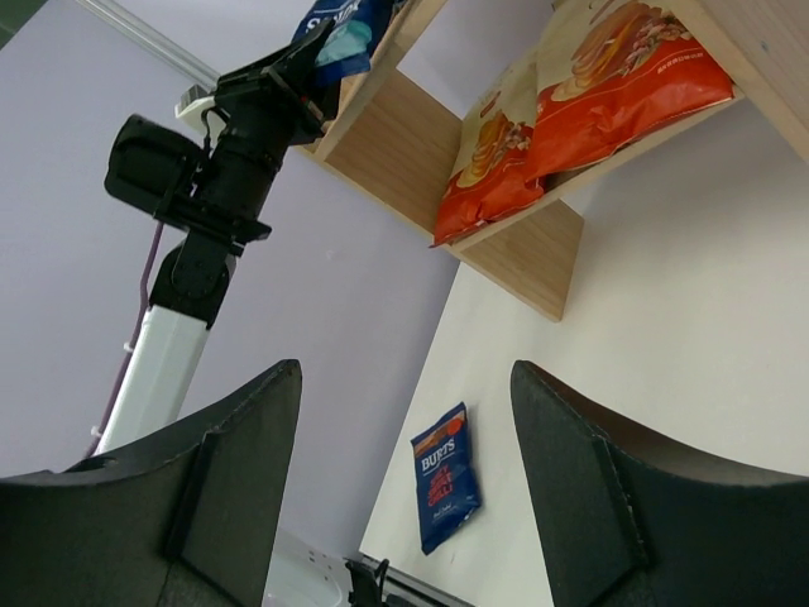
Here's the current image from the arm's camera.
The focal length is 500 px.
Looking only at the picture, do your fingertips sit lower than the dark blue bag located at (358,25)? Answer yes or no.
Yes
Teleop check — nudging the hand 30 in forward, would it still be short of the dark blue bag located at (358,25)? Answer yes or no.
No
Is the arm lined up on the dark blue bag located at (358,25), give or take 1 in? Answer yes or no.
No
